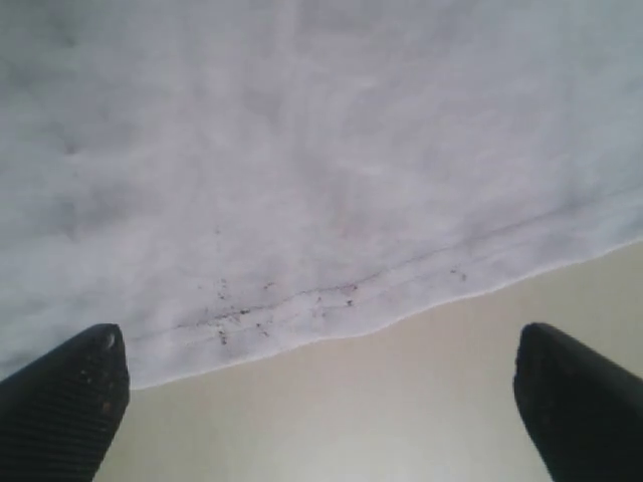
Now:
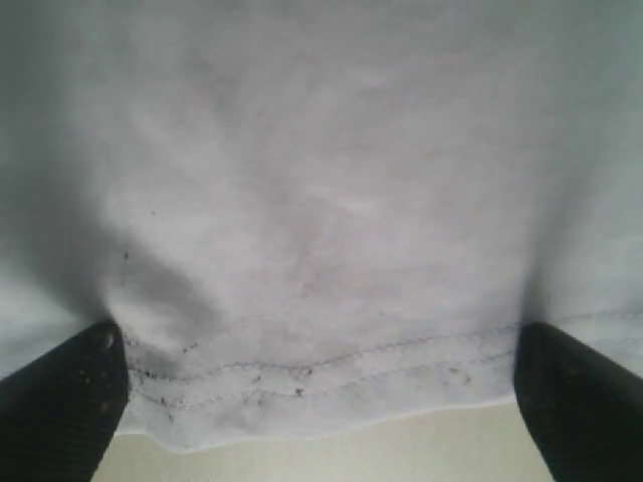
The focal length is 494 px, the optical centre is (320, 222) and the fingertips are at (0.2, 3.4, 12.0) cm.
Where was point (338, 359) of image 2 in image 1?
[373, 276]
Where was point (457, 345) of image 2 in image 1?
[454, 254]
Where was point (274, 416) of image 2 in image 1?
[335, 321]
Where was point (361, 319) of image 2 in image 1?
[385, 247]
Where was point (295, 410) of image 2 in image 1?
[349, 315]
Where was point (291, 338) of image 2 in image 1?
[338, 267]
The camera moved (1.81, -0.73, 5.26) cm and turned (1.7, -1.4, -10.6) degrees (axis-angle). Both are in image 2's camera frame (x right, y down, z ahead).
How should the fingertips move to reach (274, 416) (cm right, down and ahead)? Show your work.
Match in image 1: (335, 321)
Lens distortion: small
With the camera's turn undone = (335, 321) rotated by (-1.7, 1.4, 10.6) degrees = (327, 339)
Disparity in y = 339 − 416 = -77 px
Pixels from centre = 339 − 222 = 117 px
Depth = (focal length × move down − pixels from centre × move ahead) ÷ disparity = (494 × (-0.73) − 117 × 5.26) ÷ (-77) = (-360.62 − 615.42) ÷ (-77) = -976.04 ÷ (-77) = 12.7 cm
Right of the camera = (x − centre x) × depth ÷ focal length = (274 − 320) × 12.7 ÷ 494 = -1.2 cm
Down from the camera = (y − centre y) × depth ÷ focal length = (416 − 222) × 12.7 ÷ 494 = 5.0 cm
Offset = (right, down, depth) − fingertips = (-1.2, 5.0, 12.7) − (0.2, 3.4, 12.0) = (-1.4, 1.6, 0.7) cm
Between the fingers? maybe
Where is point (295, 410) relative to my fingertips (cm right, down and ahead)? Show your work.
Match in image 1: (349, 315)
Lens distortion: small
With the camera's turn undone = (349, 315) rotated by (-1.7, 1.4, 10.6) degrees = (342, 335)
Disparity in y = 335 − 410 = -75 px
Pixels from centre = 335 − 222 = 113 px
Depth = (focal length × move down − pixels from centre × move ahead) ÷ disparity = (494 × (-0.73) − 113 × 5.26) ÷ (-75) = (-360.62 − 594.38) ÷ (-75) = -955 ÷ (-75) = 12.7 cm
Right of the camera = (x − centre x) × depth ÷ focal length = (295 − 320) × 12.7 ÷ 494 = -0.6 cm
Down from the camera = (y − centre y) × depth ÷ focal length = (410 − 222) × 12.7 ÷ 494 = 4.8 cm
Offset = (right, down, depth) − fingertips = (-0.6, 4.8, 12.7) − (0.2, 3.4, 12.0) = (-0.8, 1.4, 0.7) cm
Between the fingers? maybe
